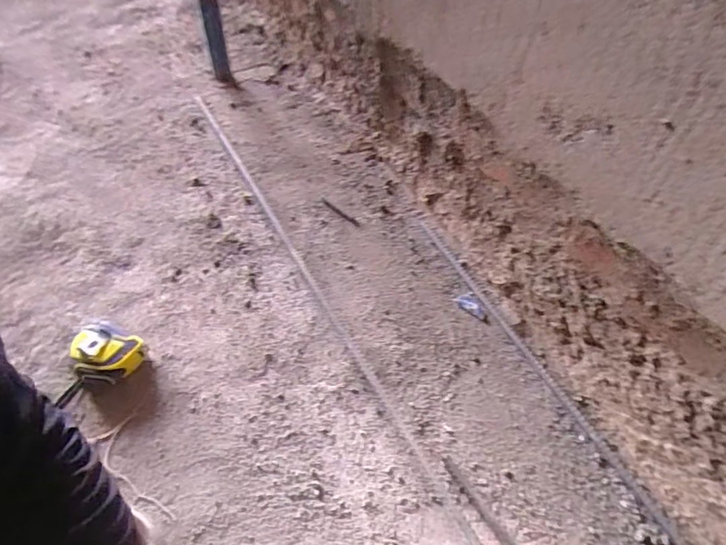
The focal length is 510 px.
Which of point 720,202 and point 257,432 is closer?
point 720,202

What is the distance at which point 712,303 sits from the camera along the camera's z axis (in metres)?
0.41

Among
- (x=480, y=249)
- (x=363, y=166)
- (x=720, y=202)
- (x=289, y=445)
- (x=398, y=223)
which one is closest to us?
(x=720, y=202)

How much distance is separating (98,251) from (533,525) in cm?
69.4

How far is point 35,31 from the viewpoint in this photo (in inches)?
47.69

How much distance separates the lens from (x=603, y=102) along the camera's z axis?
0.44 metres

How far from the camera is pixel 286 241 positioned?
0.77 meters

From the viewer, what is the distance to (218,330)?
663mm

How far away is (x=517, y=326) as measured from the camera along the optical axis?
673 mm

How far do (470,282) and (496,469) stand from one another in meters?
0.26

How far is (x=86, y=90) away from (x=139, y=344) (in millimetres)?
742

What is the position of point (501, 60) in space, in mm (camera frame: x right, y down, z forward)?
(149, -227, 541)

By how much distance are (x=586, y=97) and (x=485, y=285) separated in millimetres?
318

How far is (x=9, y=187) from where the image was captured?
85.3cm

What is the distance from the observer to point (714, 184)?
0.38m

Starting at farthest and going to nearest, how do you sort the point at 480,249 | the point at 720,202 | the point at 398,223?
the point at 398,223, the point at 480,249, the point at 720,202

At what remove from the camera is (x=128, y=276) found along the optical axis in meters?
0.73

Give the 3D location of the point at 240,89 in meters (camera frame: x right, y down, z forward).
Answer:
(-0.255, -0.381, 1.055)

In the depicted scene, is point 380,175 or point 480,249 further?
point 380,175

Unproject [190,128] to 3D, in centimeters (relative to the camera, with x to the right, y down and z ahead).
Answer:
(-32.8, -27.4, 96.0)

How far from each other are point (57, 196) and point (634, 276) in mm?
857

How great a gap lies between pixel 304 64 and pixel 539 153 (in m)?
0.72

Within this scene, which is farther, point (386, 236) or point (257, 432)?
point (386, 236)
